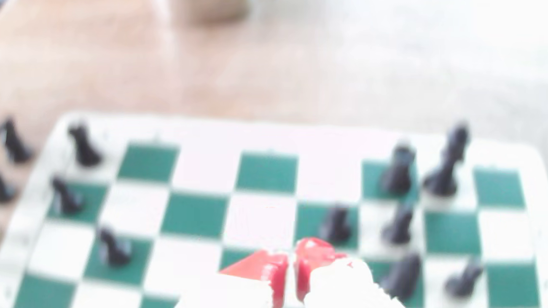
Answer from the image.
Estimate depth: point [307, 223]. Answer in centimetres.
31.1 centimetres

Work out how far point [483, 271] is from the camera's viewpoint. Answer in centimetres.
28.2 centimetres

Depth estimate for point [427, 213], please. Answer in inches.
12.4 inches

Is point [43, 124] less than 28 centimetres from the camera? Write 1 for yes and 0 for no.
0

